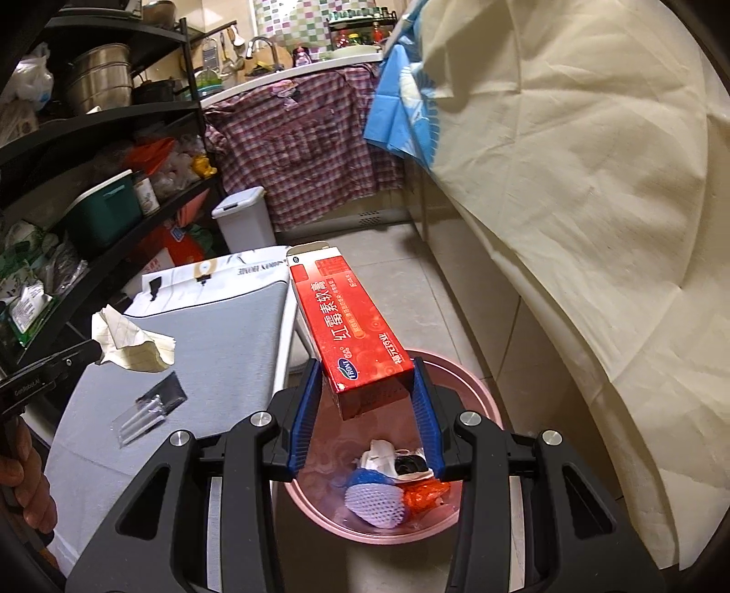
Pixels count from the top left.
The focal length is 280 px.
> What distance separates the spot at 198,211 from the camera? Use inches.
Around 38.3 in.
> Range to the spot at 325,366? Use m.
Around 0.108 m.
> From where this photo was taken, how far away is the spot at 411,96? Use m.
Around 0.482 m.
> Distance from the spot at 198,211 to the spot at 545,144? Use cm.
Around 118.5 cm.
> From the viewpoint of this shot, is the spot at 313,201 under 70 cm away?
No.
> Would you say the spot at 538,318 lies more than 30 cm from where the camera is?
No.
